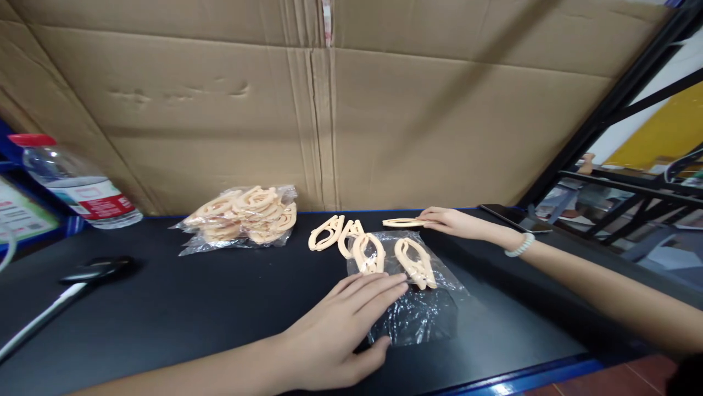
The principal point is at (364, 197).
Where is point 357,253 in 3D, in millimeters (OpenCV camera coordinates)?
(-12, 134, 316)

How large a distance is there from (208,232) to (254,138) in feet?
0.857

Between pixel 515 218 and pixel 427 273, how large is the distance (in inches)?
20.41

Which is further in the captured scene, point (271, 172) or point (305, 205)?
point (305, 205)

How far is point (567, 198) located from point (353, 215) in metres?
2.339

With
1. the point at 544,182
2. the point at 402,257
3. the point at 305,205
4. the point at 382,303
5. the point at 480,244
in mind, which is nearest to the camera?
the point at 382,303

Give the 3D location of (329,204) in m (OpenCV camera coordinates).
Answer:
(-0.094, 0.025, 0.472)

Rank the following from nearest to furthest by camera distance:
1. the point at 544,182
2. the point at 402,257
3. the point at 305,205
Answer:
the point at 402,257 → the point at 305,205 → the point at 544,182

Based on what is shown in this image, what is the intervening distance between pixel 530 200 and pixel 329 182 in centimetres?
65.0

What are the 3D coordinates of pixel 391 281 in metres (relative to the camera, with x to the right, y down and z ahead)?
(0.034, 0.140, 0.219)

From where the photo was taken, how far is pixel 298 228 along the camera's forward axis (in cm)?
38.5

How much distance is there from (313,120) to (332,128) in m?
0.043

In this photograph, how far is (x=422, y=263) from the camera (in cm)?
30.3

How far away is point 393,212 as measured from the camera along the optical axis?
0.446 meters

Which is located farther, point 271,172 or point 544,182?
point 544,182

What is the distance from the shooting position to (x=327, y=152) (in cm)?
38.9

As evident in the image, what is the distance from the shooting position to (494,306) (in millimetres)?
249

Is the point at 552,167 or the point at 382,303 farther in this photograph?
the point at 552,167

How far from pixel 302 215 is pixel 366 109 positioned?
344mm

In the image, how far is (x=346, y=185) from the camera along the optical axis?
17.33 inches

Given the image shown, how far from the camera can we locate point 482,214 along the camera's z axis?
54.4cm

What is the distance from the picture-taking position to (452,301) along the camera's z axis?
24.9cm

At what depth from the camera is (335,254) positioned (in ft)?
1.073
